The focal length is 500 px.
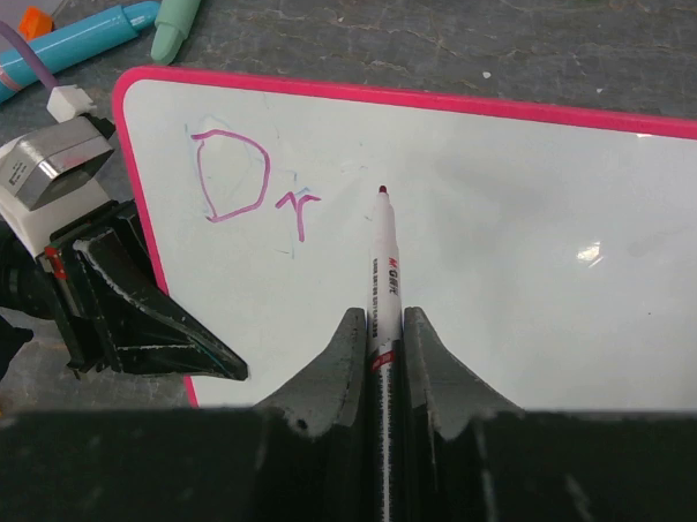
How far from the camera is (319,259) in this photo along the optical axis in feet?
0.845

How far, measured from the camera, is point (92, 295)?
299mm

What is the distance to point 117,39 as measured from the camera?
1.742 feet

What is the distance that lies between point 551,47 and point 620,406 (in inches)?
13.13

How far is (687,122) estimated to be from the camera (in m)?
0.166

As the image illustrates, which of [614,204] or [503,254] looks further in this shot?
[503,254]

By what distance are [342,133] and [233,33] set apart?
363 mm

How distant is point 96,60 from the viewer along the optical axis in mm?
547

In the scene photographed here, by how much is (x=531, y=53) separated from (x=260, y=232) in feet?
1.056

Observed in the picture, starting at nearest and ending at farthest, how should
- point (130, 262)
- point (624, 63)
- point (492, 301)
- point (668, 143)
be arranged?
point (668, 143) < point (492, 301) < point (130, 262) < point (624, 63)

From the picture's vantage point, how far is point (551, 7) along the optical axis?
0.442 meters

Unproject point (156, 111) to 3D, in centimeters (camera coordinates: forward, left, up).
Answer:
(24.8, 9.2, 7.2)

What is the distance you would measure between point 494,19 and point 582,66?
9.4 cm

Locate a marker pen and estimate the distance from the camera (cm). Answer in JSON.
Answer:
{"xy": [383, 254], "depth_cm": 15.3}

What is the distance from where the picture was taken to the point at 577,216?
0.647 feet

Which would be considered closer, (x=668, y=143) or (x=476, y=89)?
(x=668, y=143)

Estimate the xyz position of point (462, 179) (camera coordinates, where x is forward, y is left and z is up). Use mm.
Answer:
(208, -49, 35)

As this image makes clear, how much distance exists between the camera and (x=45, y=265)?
283 mm
